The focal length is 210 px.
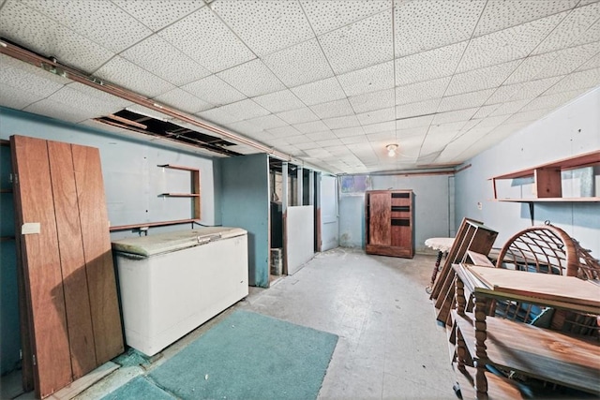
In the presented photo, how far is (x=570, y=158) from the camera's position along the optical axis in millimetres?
1484

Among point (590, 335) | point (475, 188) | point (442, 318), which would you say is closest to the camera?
point (590, 335)

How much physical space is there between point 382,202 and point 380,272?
1989mm

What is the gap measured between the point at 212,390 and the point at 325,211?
4.59 m

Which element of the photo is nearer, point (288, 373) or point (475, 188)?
point (288, 373)

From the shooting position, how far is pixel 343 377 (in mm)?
1711

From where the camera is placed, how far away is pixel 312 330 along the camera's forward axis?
7.66 ft

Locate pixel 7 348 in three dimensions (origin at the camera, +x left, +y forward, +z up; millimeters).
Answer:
(2461, 1739, -1252)

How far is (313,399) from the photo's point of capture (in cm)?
151

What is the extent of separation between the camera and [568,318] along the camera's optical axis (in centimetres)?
123

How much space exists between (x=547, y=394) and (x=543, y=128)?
8.33ft

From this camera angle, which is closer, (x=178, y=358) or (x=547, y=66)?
(x=547, y=66)

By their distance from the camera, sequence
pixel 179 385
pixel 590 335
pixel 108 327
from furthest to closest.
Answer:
pixel 108 327
pixel 179 385
pixel 590 335

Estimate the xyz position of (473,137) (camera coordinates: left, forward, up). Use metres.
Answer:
(-2.49, 2.96, 0.90)

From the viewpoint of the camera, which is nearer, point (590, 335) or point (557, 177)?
point (590, 335)

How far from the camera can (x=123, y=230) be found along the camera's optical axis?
95.1 inches

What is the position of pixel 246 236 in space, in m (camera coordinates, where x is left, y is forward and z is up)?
(0.81, 3.10, -0.55)

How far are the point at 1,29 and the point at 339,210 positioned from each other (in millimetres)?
6280

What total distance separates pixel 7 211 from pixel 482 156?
629cm

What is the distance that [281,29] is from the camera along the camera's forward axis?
106 cm

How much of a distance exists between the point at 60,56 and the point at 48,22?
0.30 metres

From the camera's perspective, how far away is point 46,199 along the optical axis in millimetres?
1739

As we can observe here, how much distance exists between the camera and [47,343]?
1613 mm
